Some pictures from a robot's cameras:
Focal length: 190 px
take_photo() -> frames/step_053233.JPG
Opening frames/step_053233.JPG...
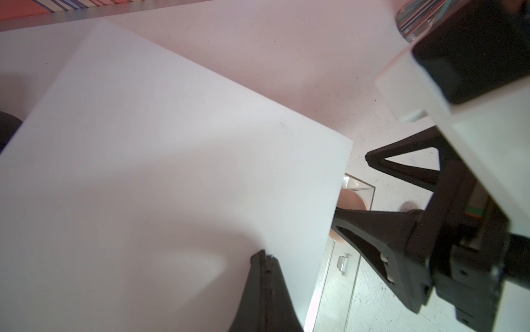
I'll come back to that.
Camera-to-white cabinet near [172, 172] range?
95 millimeters
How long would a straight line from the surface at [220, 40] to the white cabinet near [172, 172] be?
257 millimeters
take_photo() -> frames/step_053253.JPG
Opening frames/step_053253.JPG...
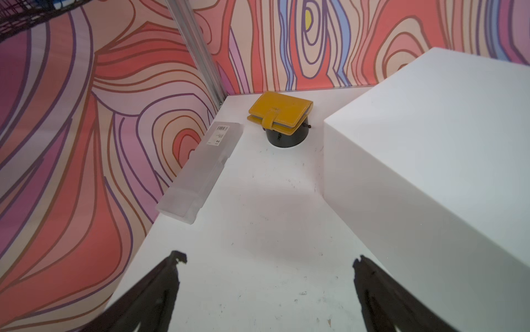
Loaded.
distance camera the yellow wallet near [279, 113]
333 millimeters
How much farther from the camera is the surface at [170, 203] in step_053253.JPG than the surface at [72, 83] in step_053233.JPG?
219 millimeters
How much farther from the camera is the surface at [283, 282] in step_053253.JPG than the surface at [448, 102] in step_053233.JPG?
166 millimeters
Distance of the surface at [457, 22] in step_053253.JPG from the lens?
329 millimeters
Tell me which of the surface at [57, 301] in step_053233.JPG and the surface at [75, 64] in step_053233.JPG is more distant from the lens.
the surface at [75, 64] in step_053233.JPG
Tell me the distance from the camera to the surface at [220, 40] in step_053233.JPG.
279 millimeters
